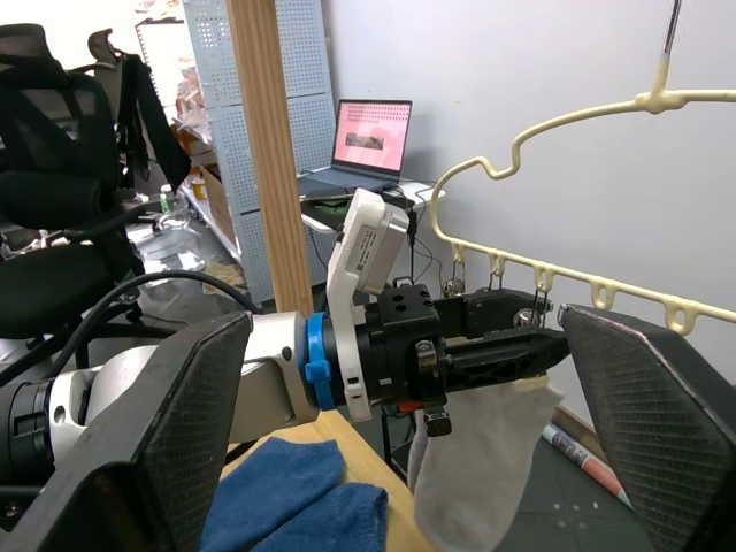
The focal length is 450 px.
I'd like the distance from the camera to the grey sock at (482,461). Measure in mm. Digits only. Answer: 306
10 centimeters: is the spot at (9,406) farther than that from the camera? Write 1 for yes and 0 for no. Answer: 1
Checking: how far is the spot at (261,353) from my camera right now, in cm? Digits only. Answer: 22.2
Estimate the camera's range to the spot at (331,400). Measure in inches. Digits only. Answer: 9.1
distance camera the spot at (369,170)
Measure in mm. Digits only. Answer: 1477
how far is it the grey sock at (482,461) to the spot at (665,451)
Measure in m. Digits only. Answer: 0.257
